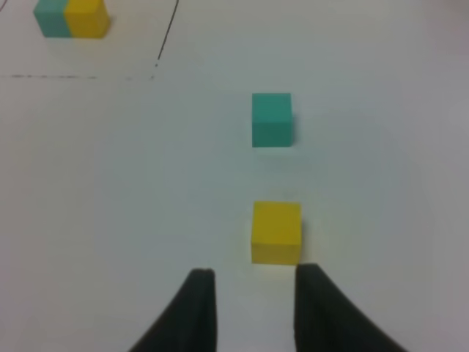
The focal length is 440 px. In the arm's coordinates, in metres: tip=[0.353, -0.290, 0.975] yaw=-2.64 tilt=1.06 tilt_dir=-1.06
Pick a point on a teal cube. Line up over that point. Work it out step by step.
Teal cube: pixel (271, 119)
Spot straight below the gripper: below the picture
Gap right in the picture ~ 0.029 m
Gap up in the picture ~ 0.249 m
Picture right, in the arm's axes = (cos(yaw), sin(yaw)) = (cos(-2.64), sin(-2.64)) = (-0.877, -0.481)
Picture up, in the arm's axes = (-sin(yaw), cos(yaw)) = (0.481, -0.877)
Move = gap right * picture right + gap up * picture up = 0.029 * (-0.877, -0.481) + 0.249 * (0.481, -0.877) = (0.094, -0.232) m
Goal = tip + move = (0.353, -0.290) + (0.094, -0.232) = (0.447, -0.522) m
Length of the move = sqrt(0.094**2 + (-0.232)**2) = 0.250 m
Lined up before the move (within 0.02 m)? 0.250 >= 0.02, so no
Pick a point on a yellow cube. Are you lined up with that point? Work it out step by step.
Yellow cube: pixel (276, 232)
Spot straight below the gripper: below the picture
Gap right in the picture ~ 0.026 m
Gap up in the picture ~ 0.130 m
Picture right, in the arm's axes = (cos(yaw), sin(yaw)) = (cos(-2.64), sin(-2.64)) = (-0.877, -0.481)
Picture up, in the arm's axes = (-sin(yaw), cos(yaw)) = (0.481, -0.877)
Move = gap right * picture right + gap up * picture up = 0.026 * (-0.877, -0.481) + 0.130 * (0.481, -0.877) = (0.040, -0.127) m
Goal = tip + move = (0.353, -0.290) + (0.040, -0.127) = (0.393, -0.417) m
Length of the move = sqrt(0.040**2 + (-0.127)**2) = 0.133 m
Lined up (within 0.02 m)? 0.133 >= 0.02, so no
